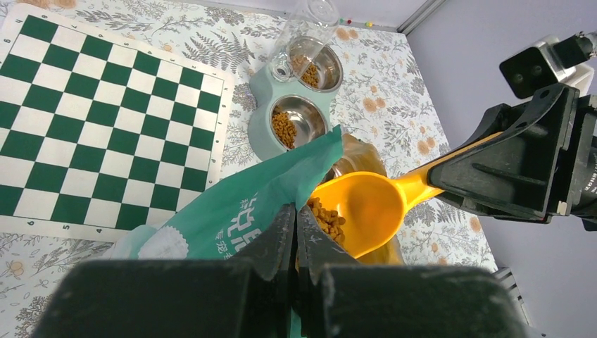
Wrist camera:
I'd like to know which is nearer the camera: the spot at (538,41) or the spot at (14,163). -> the spot at (538,41)
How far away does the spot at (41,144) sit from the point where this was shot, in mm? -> 405 millimeters
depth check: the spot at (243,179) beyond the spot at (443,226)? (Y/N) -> N
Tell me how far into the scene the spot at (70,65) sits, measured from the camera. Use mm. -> 453 millimeters
